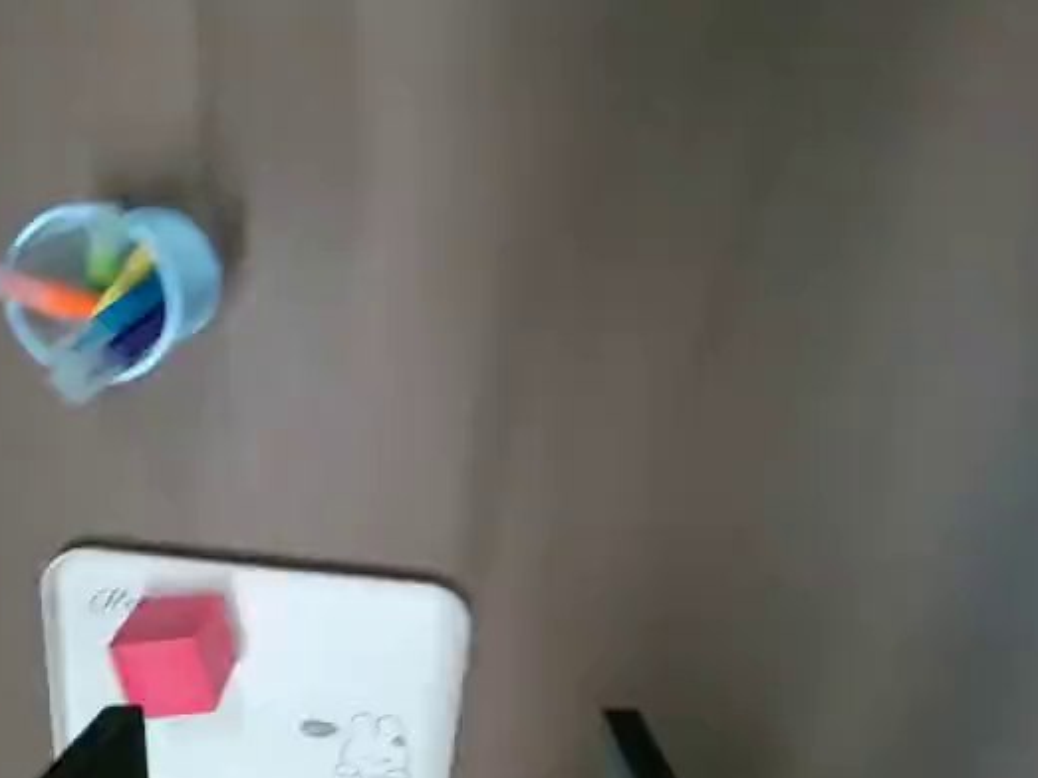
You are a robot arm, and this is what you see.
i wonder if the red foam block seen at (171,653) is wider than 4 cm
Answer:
Yes
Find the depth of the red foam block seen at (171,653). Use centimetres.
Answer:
50.4
